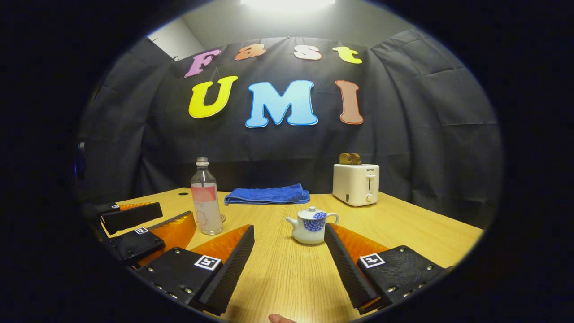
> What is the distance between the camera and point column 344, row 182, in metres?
It's 0.513 m away.
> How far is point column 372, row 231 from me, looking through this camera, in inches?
I'd say 10.5 in.
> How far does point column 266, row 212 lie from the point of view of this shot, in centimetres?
It's about 44.5 cm away.
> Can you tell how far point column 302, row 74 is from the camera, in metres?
Roughly 0.662 m from the viewpoint.
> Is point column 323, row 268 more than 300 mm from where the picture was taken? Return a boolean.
False
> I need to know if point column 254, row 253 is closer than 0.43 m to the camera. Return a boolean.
True
